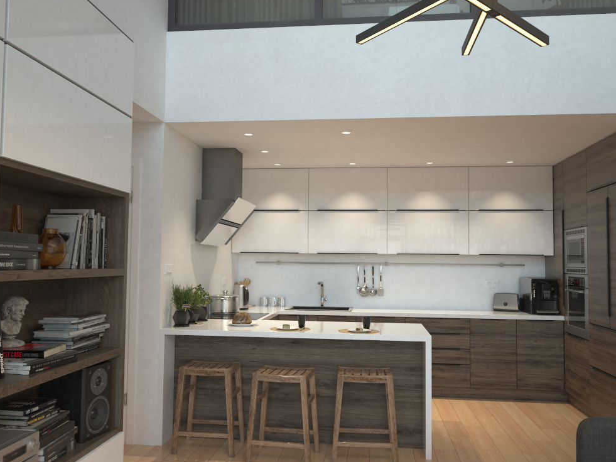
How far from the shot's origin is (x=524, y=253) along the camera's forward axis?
19.2 feet

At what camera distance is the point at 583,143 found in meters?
4.80

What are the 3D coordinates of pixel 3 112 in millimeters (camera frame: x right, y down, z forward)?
(-1018, -396, 1857)

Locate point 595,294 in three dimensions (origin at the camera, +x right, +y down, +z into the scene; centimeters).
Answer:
(244, 54, 474)

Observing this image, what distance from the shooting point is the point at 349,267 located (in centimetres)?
637

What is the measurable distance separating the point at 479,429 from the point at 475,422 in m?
0.18

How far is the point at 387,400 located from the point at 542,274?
3.01m

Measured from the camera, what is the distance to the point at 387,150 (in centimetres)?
517

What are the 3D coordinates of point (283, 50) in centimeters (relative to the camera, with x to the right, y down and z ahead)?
(-18, -134, 413)

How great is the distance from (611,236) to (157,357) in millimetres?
3643

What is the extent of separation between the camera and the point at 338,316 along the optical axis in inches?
227

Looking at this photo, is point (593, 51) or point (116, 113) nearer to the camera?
point (116, 113)

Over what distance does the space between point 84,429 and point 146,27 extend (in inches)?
106

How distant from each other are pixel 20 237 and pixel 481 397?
15.8ft

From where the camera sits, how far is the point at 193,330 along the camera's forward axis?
4.09m

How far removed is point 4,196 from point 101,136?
48cm

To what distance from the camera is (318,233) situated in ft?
20.1

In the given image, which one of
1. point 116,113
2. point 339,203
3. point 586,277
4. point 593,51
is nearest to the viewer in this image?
point 116,113

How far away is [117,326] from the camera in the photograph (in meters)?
2.78

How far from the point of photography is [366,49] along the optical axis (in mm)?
4063

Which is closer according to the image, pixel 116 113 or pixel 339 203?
pixel 116 113

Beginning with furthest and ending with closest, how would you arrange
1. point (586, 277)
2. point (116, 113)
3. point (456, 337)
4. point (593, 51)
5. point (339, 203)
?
point (339, 203) > point (456, 337) > point (586, 277) > point (593, 51) > point (116, 113)

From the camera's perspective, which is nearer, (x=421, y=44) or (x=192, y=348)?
(x=421, y=44)
